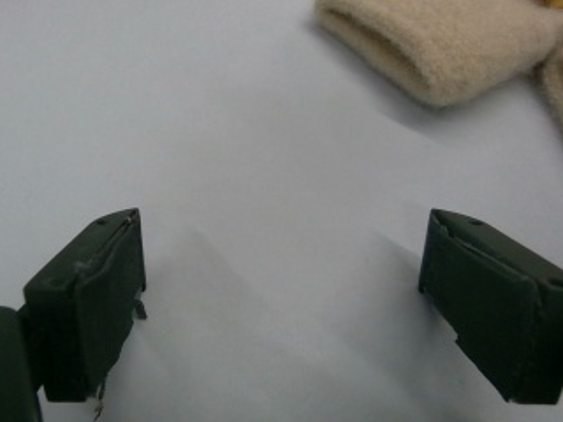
How far does the camera sit from the point seen at 442,44? No need to be exact.
12 centimetres
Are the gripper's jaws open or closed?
Open
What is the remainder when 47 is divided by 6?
The remainder is 5, because 6 times 7 is 42 and 47 minus 42 is 5.
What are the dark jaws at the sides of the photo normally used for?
They are used for gripping and holding objects.
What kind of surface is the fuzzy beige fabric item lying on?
A plain, pale white or grey surface
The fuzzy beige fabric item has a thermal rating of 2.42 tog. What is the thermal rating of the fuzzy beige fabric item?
2.42 tog
